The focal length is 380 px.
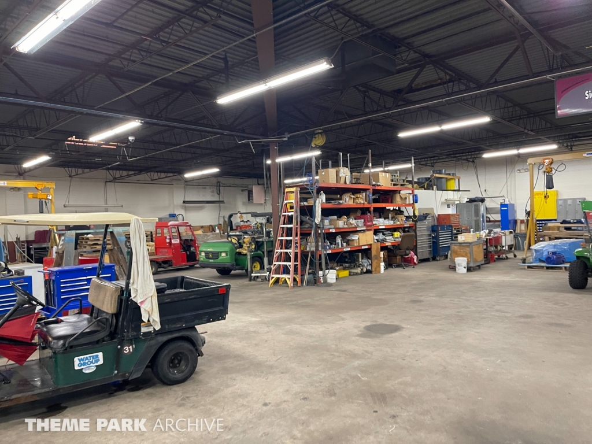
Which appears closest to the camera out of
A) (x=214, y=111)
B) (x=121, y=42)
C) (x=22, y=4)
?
(x=22, y=4)

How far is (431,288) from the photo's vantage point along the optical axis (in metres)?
8.91

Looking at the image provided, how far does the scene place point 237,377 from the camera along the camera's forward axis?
13.5 ft

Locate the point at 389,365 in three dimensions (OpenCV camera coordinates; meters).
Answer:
(1.08, 1.65, 4.34)

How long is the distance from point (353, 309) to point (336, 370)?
297 cm

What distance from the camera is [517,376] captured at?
3938 mm

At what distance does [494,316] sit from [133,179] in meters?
23.6

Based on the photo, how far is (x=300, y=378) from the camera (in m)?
4.05

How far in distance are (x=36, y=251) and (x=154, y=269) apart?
7.55m

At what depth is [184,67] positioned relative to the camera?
888cm

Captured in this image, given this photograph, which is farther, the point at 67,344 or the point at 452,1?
the point at 452,1

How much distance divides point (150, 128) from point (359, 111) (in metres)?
8.55

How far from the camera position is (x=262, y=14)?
6.95 meters

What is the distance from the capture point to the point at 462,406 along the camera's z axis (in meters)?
3.36

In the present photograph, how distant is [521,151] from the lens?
52.4 ft

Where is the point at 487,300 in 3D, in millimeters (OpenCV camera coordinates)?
(3786, 1559, 7438)

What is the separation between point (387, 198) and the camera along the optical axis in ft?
45.4

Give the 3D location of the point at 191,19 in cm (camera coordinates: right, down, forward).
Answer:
(-207, -402, 747)

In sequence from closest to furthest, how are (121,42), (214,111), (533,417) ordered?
(533,417), (121,42), (214,111)

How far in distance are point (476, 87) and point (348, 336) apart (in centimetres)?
787

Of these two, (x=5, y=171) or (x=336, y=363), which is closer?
(x=336, y=363)

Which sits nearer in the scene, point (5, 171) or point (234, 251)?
point (234, 251)

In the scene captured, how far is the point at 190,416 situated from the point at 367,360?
2.14 m
